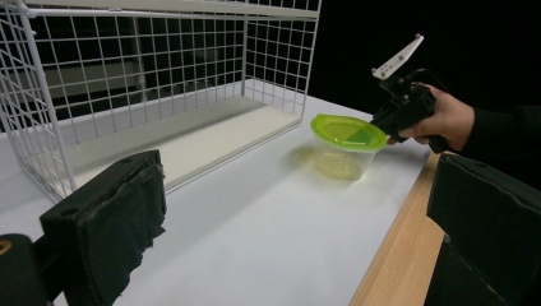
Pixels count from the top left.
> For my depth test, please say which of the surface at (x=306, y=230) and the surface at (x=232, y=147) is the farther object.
The surface at (x=232, y=147) is further.
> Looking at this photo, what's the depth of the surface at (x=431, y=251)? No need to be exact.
I'd say 12 in.
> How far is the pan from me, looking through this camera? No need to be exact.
This image doesn't seem to have a pan in it.
